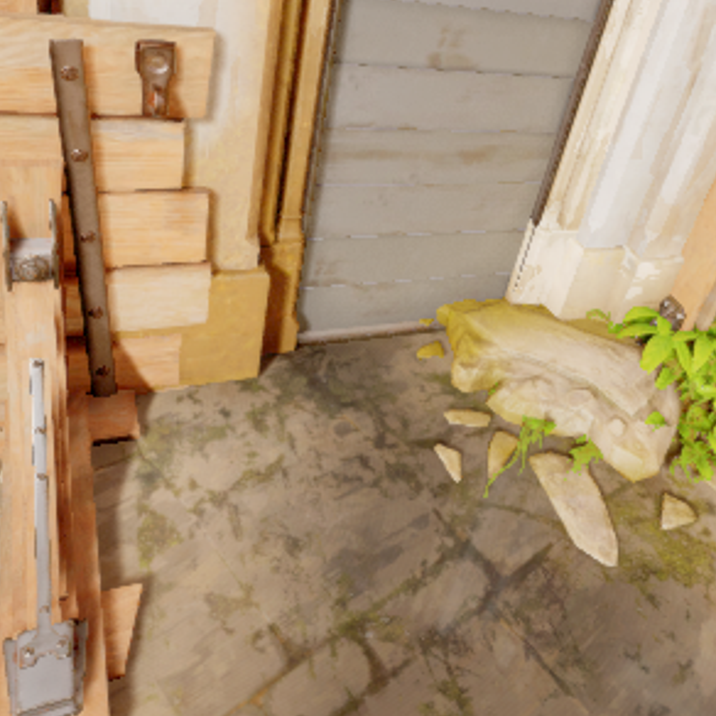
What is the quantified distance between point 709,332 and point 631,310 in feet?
1.59

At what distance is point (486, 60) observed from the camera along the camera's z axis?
315 centimetres

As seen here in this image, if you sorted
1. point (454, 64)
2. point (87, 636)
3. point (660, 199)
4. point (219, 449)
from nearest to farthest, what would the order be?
point (87, 636) → point (454, 64) → point (219, 449) → point (660, 199)

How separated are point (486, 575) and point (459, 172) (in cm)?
172

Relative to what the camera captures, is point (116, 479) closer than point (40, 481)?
No

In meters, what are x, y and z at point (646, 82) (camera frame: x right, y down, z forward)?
(1.31, -1.25, 3.27)

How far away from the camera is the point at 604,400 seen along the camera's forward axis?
368cm

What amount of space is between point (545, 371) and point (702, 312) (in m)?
1.01

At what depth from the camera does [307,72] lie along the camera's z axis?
2.92 meters

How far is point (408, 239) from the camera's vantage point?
12.2ft

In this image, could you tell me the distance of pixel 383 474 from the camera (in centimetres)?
338

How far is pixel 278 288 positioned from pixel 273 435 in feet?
2.07

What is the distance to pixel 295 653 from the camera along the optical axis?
2.80 m

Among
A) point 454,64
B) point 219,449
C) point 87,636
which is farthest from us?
point 219,449

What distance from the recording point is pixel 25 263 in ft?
9.19

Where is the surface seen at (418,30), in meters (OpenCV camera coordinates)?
(0.24, -1.31, 2.97)

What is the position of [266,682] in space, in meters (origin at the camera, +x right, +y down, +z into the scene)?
(-0.26, 0.99, 2.72)

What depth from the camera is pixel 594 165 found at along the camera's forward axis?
11.8 ft

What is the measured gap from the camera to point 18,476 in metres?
2.91

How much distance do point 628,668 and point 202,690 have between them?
1443 millimetres

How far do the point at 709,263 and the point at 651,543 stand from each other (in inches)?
56.1

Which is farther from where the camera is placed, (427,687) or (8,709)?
(427,687)

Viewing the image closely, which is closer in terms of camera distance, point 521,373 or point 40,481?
point 40,481
